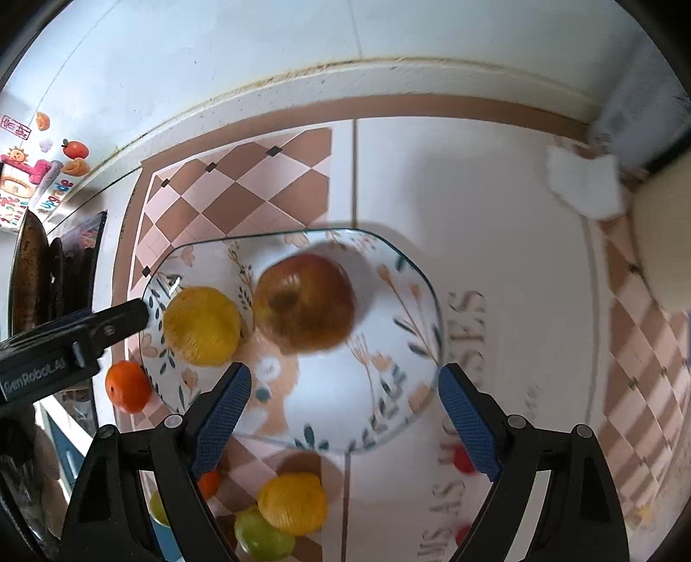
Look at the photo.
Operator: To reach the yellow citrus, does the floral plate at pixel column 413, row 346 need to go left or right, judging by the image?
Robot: Left.
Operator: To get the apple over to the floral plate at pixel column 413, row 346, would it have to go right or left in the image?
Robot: Right.
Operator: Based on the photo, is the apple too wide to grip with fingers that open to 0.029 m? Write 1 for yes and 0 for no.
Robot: 1
